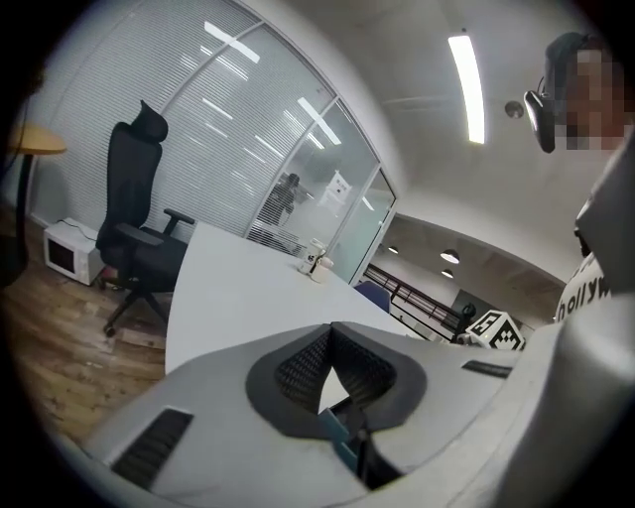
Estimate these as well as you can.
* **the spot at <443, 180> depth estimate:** 218 cm
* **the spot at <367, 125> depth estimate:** 151 cm
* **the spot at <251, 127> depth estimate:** 92 cm
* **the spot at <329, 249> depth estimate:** 204 cm
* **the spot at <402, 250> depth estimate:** 493 cm
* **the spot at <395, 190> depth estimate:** 238 cm
